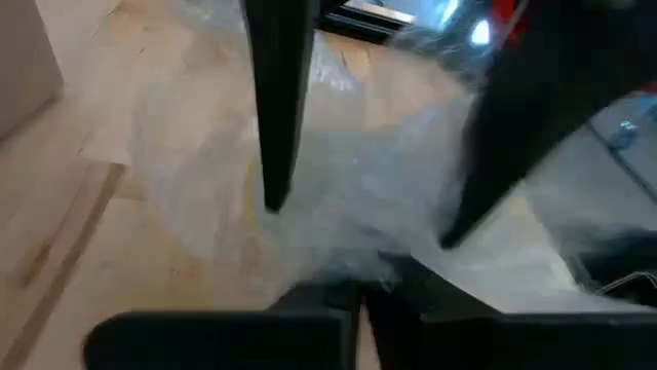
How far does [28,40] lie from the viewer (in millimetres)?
227

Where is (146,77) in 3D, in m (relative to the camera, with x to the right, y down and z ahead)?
(-0.184, -0.109, 0.328)

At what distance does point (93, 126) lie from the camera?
266 mm

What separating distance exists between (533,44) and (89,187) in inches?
10.46

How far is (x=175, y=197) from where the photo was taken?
9.37 inches

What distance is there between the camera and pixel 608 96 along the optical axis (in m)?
0.084

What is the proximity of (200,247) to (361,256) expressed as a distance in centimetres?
16.4

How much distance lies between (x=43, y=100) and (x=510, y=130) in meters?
0.325

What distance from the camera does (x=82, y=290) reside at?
186 mm

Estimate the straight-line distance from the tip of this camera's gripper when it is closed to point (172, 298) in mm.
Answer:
141

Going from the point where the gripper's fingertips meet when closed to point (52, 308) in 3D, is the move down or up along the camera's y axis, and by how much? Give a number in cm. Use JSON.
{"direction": "down", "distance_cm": 4.6}

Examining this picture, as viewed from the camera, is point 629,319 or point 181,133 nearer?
point 629,319

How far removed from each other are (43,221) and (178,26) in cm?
30.5

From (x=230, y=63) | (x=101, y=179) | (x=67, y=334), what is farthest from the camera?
(x=230, y=63)

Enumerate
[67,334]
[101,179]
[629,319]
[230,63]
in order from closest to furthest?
[629,319], [67,334], [101,179], [230,63]

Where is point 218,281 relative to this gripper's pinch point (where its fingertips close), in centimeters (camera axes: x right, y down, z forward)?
(-8.0, 3.9, 9.6)

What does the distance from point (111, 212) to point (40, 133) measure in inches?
3.70

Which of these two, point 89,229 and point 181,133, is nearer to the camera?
point 89,229

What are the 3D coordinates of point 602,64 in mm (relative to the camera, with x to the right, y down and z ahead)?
(69, -31, 83)

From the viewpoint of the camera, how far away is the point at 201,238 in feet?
0.722

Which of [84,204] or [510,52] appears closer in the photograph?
[510,52]

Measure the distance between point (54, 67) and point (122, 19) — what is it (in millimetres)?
166

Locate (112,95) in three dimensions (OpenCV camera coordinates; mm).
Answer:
(-198, -84, 297)

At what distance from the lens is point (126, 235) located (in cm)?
21.4

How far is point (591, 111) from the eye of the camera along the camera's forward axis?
86mm

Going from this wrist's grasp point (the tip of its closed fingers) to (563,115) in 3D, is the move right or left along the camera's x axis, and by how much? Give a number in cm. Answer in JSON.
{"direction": "right", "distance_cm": 5.2}

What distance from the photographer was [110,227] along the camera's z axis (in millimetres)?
215
